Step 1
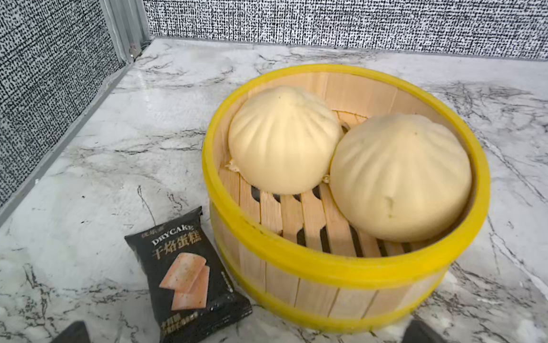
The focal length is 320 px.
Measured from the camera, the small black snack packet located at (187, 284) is 0.181 metres away.
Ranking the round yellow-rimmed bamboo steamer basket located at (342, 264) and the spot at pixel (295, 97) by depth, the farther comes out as the spot at pixel (295, 97).
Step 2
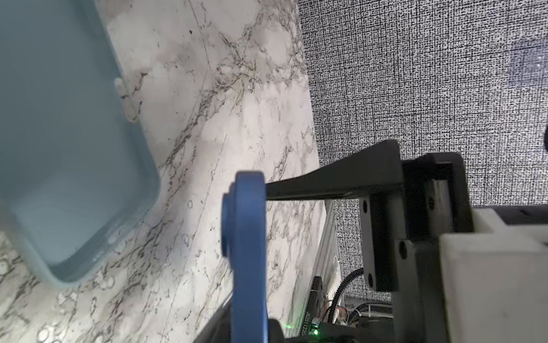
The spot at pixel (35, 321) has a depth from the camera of 0.118 metres.
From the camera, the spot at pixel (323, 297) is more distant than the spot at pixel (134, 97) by 0.382 metres.
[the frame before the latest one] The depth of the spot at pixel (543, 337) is 0.195 metres.
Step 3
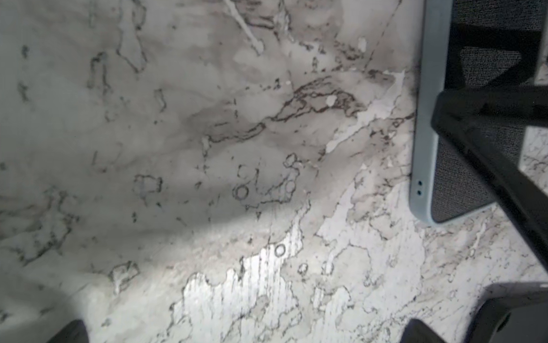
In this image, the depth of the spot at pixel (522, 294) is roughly 0.260 metres.
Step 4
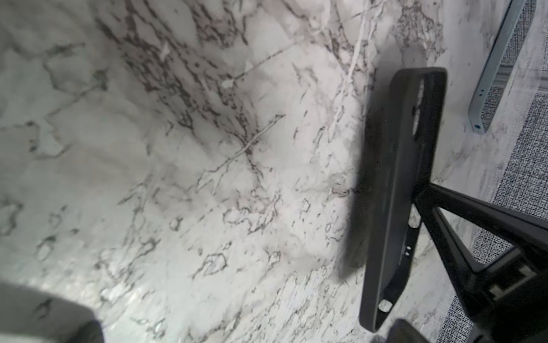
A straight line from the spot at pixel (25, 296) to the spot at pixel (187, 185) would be 0.050 metres long.
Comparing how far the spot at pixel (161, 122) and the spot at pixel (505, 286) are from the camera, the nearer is the spot at pixel (161, 122).
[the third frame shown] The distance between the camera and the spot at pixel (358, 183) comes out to 0.144 metres.
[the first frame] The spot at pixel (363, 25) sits 0.428 metres from the camera.
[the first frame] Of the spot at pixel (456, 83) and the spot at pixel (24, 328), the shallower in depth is the spot at pixel (24, 328).
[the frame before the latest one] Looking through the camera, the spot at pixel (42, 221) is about 0.083 metres away.
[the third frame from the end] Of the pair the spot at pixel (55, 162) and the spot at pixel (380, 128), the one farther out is the spot at pixel (380, 128).
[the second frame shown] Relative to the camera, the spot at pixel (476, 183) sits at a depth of 0.628 metres.
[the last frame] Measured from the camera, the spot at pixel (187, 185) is 0.103 metres away.
